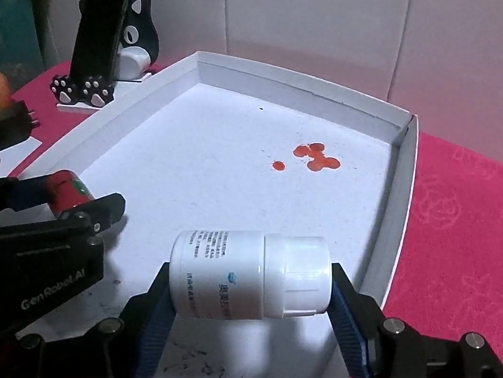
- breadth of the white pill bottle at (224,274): 3.3 centimeters
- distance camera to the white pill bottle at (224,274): 9.7 centimeters
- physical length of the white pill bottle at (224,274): 5.7 centimeters
